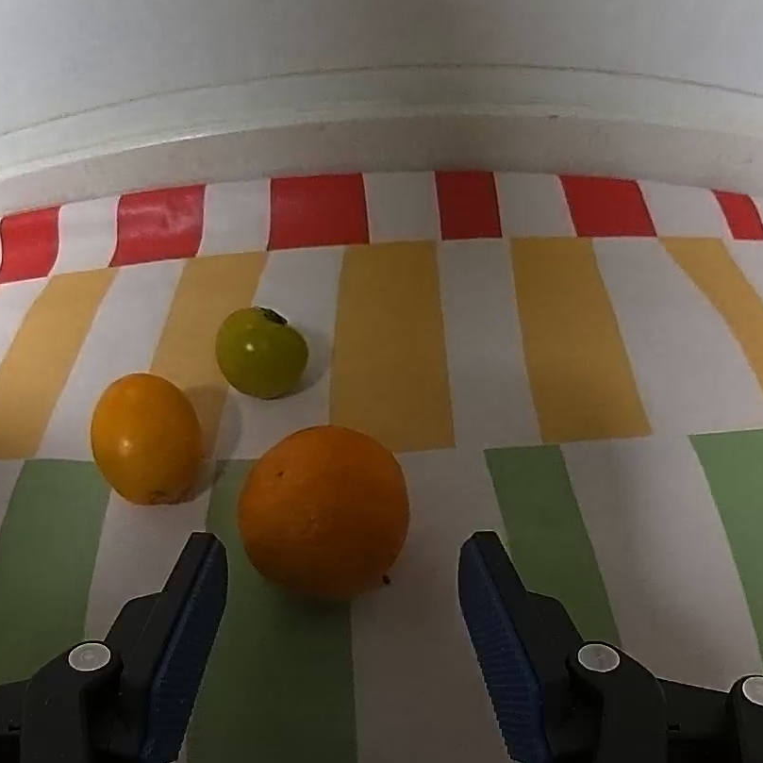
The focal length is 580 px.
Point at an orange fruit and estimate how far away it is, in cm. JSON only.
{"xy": [321, 513], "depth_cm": 11.9}
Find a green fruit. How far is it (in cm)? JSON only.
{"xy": [263, 356], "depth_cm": 17.1}
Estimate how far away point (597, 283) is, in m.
0.214
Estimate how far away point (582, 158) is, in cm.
24.6
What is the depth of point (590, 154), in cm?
24.4
